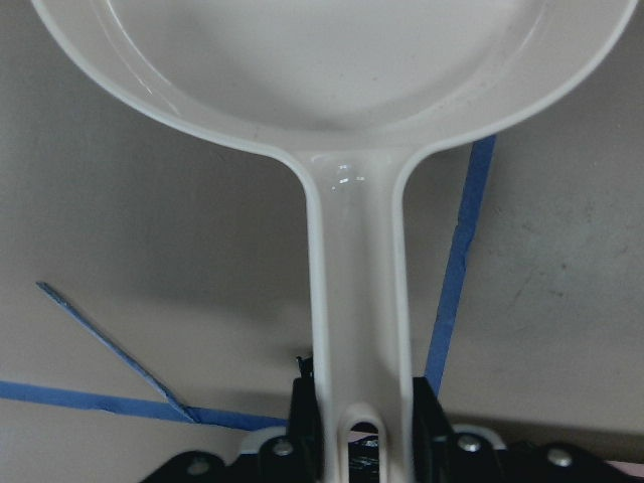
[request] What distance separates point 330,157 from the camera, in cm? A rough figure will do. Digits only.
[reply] 15
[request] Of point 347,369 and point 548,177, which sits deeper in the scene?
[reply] point 548,177
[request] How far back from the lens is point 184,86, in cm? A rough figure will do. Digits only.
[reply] 18
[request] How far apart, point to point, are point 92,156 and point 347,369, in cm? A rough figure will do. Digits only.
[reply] 16
